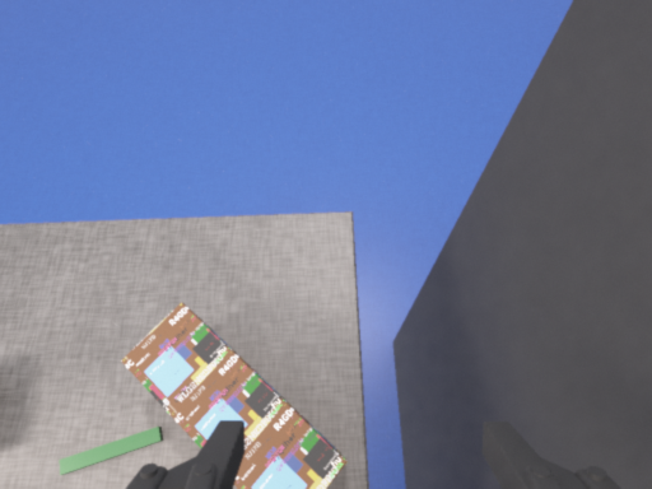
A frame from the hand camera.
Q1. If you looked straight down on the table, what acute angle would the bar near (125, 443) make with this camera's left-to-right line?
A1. 18°

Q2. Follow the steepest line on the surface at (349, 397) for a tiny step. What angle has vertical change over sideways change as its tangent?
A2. 0°

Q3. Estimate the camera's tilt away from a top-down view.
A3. 25°

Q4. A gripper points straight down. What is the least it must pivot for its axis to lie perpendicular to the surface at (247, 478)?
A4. 0°

